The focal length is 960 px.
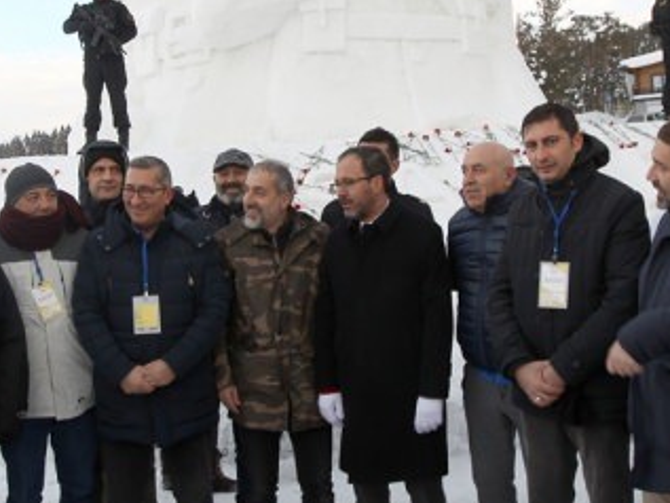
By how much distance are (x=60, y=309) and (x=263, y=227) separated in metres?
0.99

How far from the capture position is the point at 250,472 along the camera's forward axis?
4.54 metres

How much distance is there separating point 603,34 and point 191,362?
118ft

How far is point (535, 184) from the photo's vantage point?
387 centimetres

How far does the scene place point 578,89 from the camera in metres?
35.6

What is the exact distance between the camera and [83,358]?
4425 mm

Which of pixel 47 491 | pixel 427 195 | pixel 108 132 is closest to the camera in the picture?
pixel 47 491

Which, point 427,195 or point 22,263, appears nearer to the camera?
point 22,263

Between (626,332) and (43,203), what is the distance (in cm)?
263

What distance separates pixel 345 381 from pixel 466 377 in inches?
23.1

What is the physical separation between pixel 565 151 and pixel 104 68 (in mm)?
8207

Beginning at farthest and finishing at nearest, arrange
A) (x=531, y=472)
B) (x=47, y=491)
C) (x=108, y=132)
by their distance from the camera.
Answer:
(x=108, y=132) > (x=47, y=491) > (x=531, y=472)

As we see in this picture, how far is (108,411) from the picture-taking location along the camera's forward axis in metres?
4.34

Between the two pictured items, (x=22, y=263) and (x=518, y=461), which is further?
(x=518, y=461)

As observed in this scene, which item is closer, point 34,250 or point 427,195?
point 34,250

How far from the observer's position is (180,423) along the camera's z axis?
14.1 feet

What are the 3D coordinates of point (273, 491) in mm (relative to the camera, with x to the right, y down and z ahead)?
(-289, 1119, 4587)

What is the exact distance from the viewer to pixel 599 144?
12.5 feet

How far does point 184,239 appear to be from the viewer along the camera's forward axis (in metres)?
4.32

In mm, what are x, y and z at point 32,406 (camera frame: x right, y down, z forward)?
(-1349, 687, 4329)

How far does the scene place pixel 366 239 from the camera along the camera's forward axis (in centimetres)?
419

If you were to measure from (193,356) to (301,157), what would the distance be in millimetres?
6663

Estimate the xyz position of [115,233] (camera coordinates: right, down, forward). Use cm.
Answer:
(-98, -8, 427)
